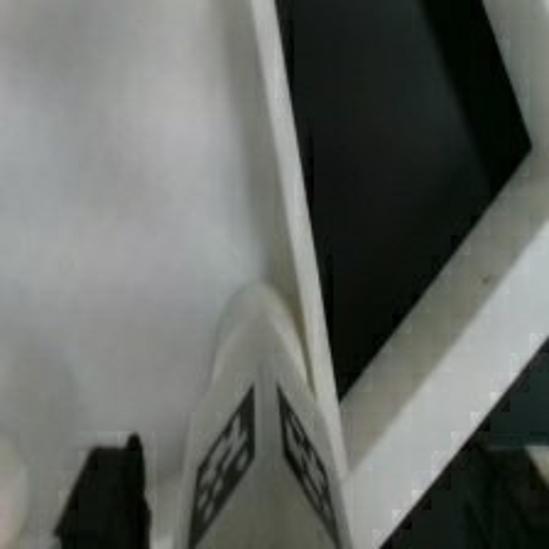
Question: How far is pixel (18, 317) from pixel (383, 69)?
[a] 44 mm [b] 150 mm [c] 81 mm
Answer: [b]

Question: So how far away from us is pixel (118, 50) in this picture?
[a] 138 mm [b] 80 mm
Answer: [a]

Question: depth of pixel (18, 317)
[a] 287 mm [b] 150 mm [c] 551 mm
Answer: [b]

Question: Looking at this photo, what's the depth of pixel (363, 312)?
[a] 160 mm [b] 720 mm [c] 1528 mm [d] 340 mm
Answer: [a]

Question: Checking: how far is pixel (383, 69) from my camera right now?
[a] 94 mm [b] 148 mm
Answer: [b]

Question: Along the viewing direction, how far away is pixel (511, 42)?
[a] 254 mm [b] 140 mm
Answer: [b]

